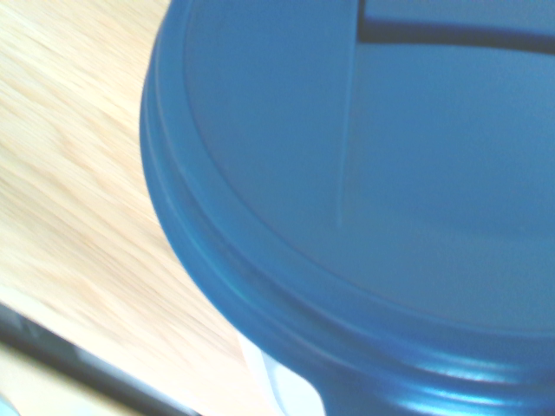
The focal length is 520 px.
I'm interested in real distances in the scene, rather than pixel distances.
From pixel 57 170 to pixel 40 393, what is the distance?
0.17 metres

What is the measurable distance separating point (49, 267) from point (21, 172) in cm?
6.7

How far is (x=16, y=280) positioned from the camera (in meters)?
0.37

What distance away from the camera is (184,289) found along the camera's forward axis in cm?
37.0

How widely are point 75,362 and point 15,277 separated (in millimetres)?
74

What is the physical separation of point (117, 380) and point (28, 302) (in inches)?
3.30

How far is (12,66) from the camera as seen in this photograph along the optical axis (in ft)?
1.10

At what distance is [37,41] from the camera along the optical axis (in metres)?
0.33

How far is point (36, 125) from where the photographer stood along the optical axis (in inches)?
13.53

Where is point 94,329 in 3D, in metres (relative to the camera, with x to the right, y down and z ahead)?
(-0.131, 0.090, 0.376)

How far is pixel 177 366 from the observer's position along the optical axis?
1.255 feet

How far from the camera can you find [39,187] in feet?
1.16

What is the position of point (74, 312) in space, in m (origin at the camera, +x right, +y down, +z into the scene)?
(-0.144, 0.077, 0.373)

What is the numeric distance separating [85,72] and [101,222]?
0.324ft

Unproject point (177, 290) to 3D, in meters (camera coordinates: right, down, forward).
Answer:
(-0.071, 0.062, 0.370)

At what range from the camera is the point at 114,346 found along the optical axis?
379mm

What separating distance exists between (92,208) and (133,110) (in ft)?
0.24

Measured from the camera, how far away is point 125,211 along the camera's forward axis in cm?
35.8
